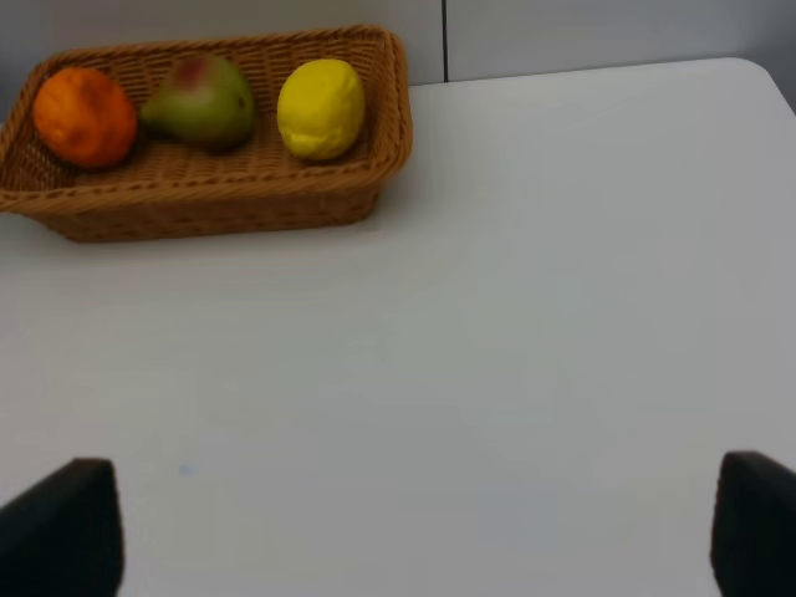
The fingertips would draw level with the orange basket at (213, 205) after a forward move of 15.9 in.
Seen from the wrist camera, the orange basket is offset from the fingertips by 5.1 in to the left.
